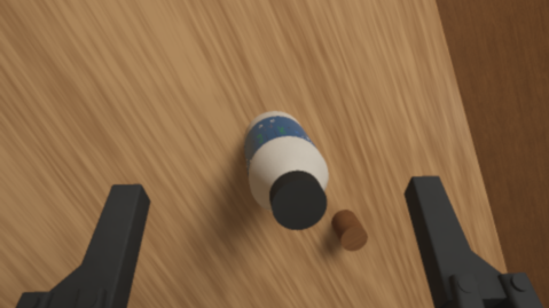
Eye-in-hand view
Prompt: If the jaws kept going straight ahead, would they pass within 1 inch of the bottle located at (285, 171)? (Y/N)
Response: N.

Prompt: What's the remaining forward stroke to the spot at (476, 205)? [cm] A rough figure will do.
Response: Looks like 10 centimetres.

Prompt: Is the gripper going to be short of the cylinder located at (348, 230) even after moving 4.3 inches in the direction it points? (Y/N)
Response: N.

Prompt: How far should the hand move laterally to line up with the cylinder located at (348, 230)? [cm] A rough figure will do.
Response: Should be 5 centimetres right.

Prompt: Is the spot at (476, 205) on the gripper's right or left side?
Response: right

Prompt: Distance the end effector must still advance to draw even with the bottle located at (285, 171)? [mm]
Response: That'd be 50 millimetres.

